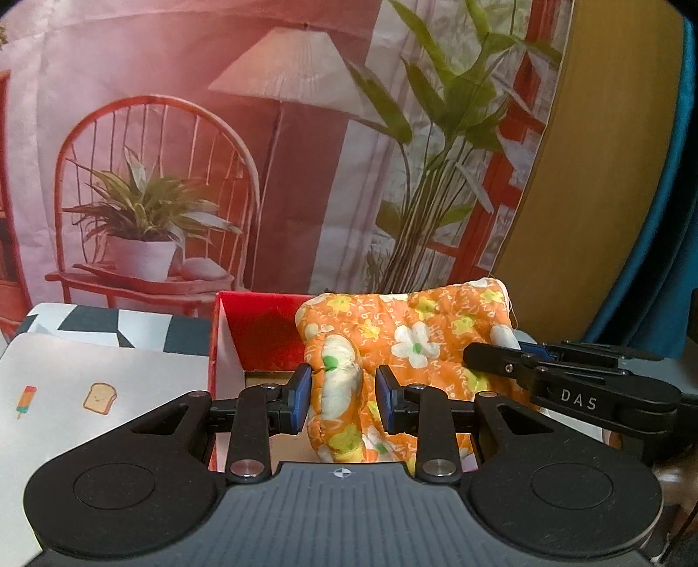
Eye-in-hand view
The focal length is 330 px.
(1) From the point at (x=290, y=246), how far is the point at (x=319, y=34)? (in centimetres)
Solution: About 35.8 cm.
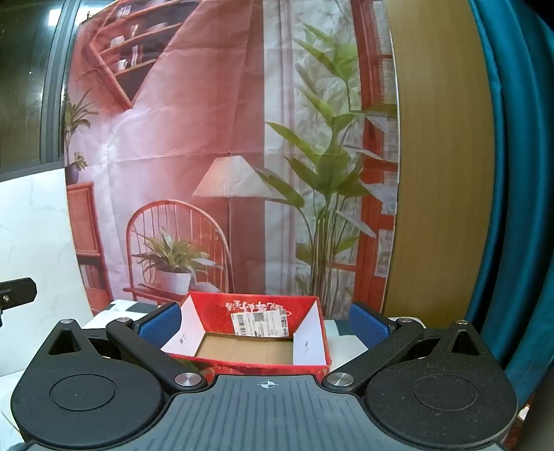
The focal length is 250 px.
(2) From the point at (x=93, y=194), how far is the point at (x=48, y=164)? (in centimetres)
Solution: About 52.0 cm.
